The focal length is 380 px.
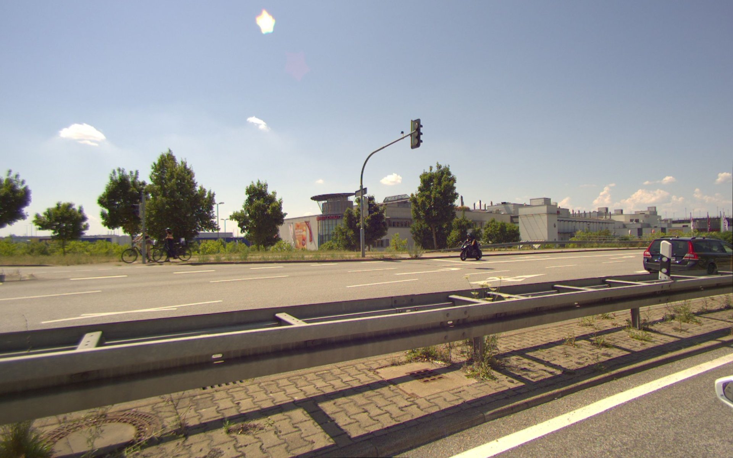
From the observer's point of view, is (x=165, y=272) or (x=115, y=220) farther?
(x=115, y=220)

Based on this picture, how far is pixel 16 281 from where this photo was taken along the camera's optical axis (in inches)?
404

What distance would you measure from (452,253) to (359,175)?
8248mm

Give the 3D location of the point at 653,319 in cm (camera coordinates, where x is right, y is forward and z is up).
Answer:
(449, 595, -134)

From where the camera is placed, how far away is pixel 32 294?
824 centimetres

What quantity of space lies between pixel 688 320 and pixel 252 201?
35.1m

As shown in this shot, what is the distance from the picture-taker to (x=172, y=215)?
3026 centimetres

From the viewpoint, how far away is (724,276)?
21.2 feet

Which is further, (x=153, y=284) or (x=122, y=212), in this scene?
(x=122, y=212)

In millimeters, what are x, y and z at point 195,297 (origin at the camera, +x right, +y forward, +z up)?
(-3789, 8183, -1365)

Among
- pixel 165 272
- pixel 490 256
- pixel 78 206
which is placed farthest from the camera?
pixel 78 206

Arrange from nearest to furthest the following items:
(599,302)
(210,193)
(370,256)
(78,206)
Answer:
(599,302) → (370,256) → (210,193) → (78,206)

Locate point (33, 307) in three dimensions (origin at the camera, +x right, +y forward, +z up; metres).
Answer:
(-6.17, 6.90, -1.34)

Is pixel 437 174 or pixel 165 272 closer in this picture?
pixel 165 272

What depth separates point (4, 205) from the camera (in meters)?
34.8

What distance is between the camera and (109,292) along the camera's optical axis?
8.75 metres

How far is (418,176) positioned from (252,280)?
26491 millimetres

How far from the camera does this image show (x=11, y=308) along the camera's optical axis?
270 inches

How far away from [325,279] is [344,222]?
29.5m

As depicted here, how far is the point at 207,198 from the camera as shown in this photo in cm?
3148

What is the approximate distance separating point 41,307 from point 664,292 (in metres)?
10.6

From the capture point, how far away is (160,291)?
9020 mm

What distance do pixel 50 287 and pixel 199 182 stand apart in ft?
79.8
